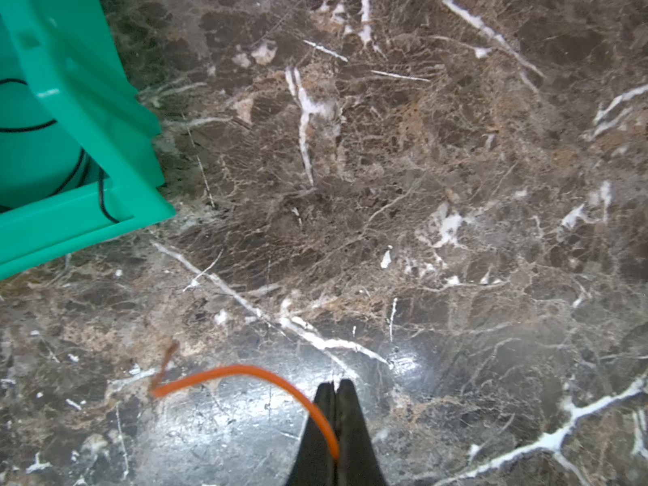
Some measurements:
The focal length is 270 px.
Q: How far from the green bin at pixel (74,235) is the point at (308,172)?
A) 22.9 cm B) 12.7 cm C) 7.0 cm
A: B
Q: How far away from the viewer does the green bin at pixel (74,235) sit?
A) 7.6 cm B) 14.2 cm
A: B
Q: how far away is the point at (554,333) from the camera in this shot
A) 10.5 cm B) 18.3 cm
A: B
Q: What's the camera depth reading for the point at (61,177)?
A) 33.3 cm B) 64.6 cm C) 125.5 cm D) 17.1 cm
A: D
